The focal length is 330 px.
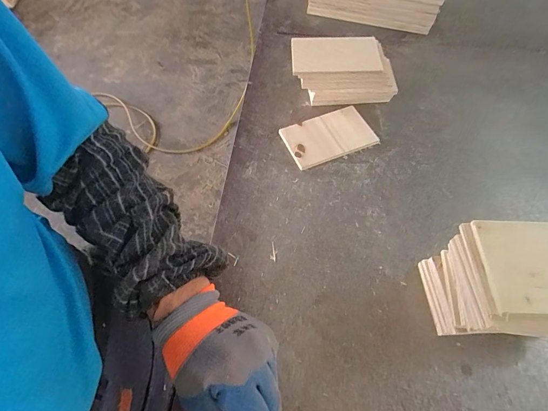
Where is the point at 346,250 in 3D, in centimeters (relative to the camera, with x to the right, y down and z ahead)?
(12.9, 7.9, 58.9)

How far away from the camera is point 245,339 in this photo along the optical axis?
278 mm

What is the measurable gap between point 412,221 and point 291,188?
0.24 m

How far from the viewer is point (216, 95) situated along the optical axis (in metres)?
2.00

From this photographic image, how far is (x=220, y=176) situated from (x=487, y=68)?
1.13 metres

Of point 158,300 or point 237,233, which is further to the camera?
point 237,233

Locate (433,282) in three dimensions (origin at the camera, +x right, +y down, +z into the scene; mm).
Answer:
(248, 120, 519)

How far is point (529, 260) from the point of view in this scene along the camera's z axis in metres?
0.39

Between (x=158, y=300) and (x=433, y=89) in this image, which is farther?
(x=433, y=89)

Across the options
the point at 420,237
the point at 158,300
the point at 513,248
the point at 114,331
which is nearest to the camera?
the point at 158,300

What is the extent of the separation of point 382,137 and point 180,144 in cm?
125.4

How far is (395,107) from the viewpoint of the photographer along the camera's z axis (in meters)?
0.78

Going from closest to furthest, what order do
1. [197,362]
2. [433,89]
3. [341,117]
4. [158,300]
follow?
[197,362] → [158,300] → [341,117] → [433,89]

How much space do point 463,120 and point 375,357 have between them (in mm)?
580

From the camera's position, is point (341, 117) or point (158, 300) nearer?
point (158, 300)

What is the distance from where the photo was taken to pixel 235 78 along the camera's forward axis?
77.26 inches

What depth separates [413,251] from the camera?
1.930 feet

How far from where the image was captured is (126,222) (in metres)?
0.32

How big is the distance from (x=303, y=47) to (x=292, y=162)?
0.25m

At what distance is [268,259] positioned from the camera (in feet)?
1.91

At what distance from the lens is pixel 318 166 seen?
680 millimetres

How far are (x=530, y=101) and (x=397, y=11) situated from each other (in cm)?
43.0

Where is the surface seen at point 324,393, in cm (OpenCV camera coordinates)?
(7.2, 26.9, 47.4)
